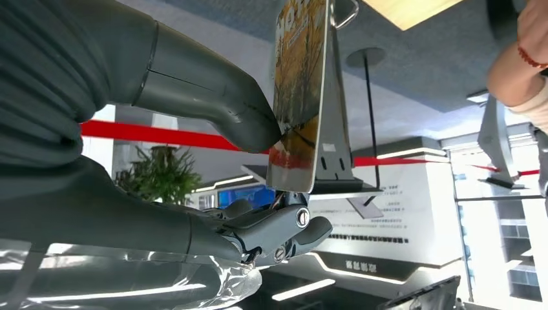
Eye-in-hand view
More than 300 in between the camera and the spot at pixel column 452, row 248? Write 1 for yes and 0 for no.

0

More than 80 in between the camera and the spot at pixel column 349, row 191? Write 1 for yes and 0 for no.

0

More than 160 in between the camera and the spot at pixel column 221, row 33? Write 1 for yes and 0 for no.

0

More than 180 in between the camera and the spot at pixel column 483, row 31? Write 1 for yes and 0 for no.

0

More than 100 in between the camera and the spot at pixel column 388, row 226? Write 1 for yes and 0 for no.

1

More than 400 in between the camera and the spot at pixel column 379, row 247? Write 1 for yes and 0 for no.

0

